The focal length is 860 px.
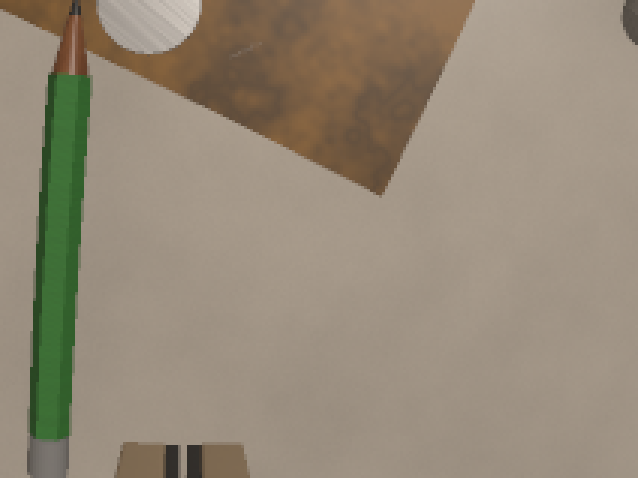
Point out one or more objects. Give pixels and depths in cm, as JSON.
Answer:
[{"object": "coin", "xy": [148, 4], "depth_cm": 20.0}, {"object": "pencil", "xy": [58, 254], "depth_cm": 19.7}]

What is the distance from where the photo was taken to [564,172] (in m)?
0.228

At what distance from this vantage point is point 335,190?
0.714 ft

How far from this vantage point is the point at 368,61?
21.4 cm

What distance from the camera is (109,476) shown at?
219 mm

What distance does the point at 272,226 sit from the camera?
216mm
